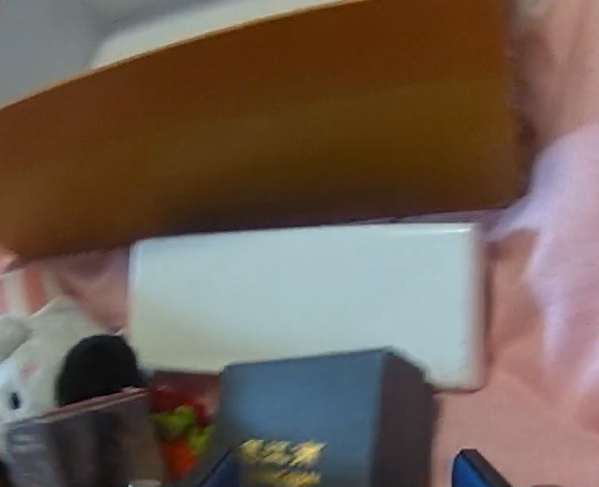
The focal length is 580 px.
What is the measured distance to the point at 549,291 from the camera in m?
0.174

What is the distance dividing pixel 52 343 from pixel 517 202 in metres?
0.184

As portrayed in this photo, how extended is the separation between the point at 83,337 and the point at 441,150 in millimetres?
153

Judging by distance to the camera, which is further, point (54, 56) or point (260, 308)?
point (54, 56)

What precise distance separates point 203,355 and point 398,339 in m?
0.077

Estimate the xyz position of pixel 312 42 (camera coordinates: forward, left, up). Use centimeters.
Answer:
(16.3, -0.3, 5.9)

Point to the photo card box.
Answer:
[90, 445]

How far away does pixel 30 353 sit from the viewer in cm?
20.9

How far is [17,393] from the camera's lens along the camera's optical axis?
0.201 m

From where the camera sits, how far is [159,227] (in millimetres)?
265

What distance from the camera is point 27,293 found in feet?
0.800

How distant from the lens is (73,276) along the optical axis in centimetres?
29.1

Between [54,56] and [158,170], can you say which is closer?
[158,170]

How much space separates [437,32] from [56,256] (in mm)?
234

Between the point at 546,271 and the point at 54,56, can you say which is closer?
the point at 546,271

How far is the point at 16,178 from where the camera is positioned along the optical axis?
242mm

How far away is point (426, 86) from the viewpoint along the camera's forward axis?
0.169 metres

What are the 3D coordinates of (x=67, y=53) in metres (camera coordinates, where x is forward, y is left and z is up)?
(0.376, 0.164, 0.140)
